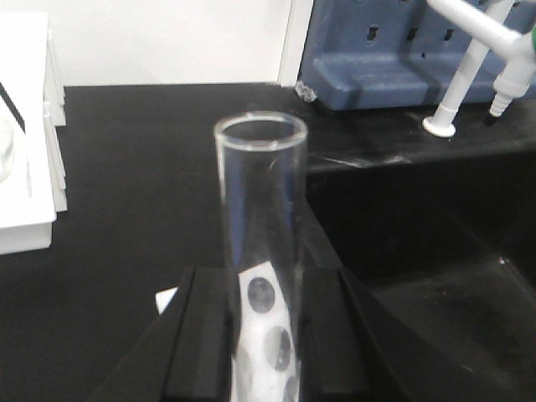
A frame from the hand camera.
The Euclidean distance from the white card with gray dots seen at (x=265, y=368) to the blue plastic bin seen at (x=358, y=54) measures 0.571 metres.
